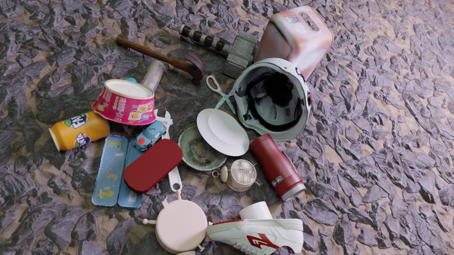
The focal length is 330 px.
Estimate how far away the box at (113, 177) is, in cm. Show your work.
Edges: (111, 134), (111, 206)
Physical span across the line of sight ≈ 19.8 cm
Span in pixels = 206 − 134 = 72 px
Distance = focal length × physical span / span in pixels = 330 × 19.8 / 72 = 90.8 cm
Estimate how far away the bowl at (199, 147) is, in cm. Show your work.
Edges: (183, 130), (220, 167)
Physical span across the line of sight ≈ 15.8 cm
Span in pixels = √((220 − 183)² + (167 − 130)²) = 52 px
Distance = focal length × physical span / span in pixels = 330 × 15.8 / 52 = 100.3 cm
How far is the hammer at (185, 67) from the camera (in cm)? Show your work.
Edges: (117, 36), (201, 79)
Physical span across the line of sight ≈ 31.5 cm
Span in pixels = √((201 − 117)² + (79 − 36)²) = 94 px
Distance = focal length × physical span / span in pixels = 330 × 31.5 / 94 = 110.6 cm
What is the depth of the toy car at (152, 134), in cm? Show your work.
Edges: (137, 148), (162, 122)
Physical span across the line of sight ≈ 10.5 cm
Span in pixels = √((162 − 137)² + (148 − 122)²) = 36 px
Distance = focal length × physical span / span in pixels = 330 × 10.5 / 36 = 96.2 cm
